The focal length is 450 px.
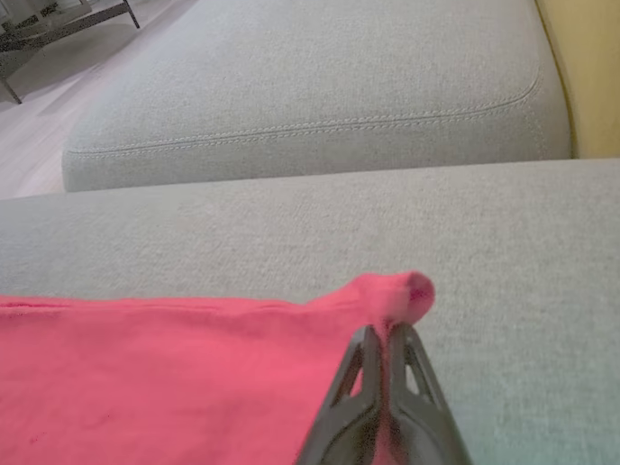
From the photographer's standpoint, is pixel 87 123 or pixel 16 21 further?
pixel 16 21

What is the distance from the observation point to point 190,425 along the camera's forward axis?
0.14 metres

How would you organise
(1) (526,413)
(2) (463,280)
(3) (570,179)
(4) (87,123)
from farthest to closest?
1. (4) (87,123)
2. (3) (570,179)
3. (2) (463,280)
4. (1) (526,413)

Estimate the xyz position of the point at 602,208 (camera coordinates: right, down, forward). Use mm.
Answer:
(143, -13, 203)

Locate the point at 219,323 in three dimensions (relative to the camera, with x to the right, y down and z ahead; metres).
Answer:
(-0.031, 0.032, 0.157)

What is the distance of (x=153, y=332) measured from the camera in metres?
0.16

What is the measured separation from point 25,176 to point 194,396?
4.885ft

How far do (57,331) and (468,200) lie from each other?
19.6cm

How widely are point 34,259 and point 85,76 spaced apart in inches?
76.95

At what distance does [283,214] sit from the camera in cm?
26.6

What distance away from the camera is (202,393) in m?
0.14

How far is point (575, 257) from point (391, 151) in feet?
0.83

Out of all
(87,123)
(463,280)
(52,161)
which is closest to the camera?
(463,280)

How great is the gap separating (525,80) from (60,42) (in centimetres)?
270.1

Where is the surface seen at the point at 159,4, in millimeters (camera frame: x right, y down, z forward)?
(-780, -1200, 2695)

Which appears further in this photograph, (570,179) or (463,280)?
(570,179)

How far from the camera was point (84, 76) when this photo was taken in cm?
200.5

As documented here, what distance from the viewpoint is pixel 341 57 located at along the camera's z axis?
0.47 metres

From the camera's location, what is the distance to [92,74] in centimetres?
199.4

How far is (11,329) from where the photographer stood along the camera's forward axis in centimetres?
18.5

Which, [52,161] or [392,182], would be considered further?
[52,161]

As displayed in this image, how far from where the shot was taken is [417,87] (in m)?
0.42

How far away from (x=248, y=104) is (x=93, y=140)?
0.602ft
